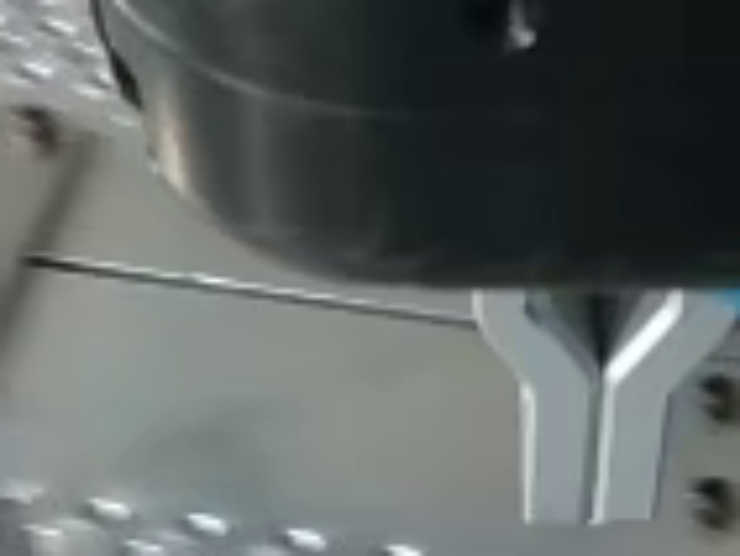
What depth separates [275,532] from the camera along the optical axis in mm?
318

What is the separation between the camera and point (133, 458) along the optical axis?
33.2 cm

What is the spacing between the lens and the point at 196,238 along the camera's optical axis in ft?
1.260

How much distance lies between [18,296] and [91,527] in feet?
0.233

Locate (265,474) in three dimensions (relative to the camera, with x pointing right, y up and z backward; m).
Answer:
(-0.022, -0.041, -0.329)

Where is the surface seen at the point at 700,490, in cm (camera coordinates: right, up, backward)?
(6.7, -4.3, -32.0)

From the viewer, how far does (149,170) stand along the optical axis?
40.3 cm

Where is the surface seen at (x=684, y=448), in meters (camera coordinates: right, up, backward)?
(0.067, -0.036, -0.335)

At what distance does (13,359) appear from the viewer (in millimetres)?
354

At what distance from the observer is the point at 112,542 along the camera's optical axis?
1.037 feet

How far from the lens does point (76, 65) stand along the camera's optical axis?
1.428ft

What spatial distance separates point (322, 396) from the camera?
0.346 meters

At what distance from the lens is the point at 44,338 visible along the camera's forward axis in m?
0.359
